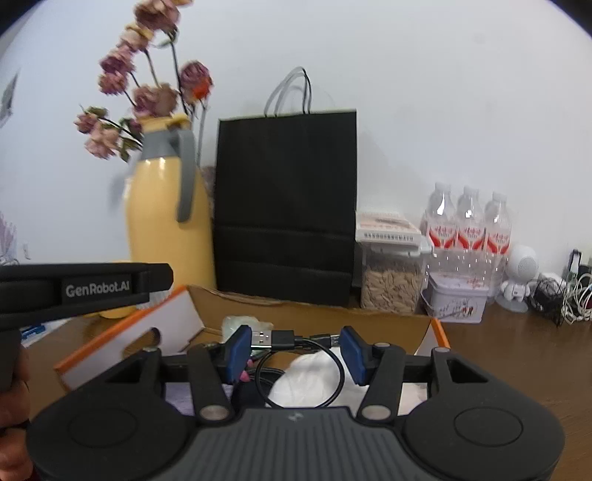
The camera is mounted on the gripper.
**Question:** Compute the depth of pixel x=249, y=149 in camera coordinates.
**Answer:** 44.0 centimetres

**Question:** What's the depth of pixel x=306, y=75 in this frame?
**Answer:** 45.4 centimetres

**Question:** Report the depth difference of pixel x=285, y=177 with respect to pixel x=417, y=318.
**Answer:** 14.9 centimetres

**Question:** How far away does pixel x=401, y=255 sit from the point where this was shot?
**Answer:** 40.2 centimetres

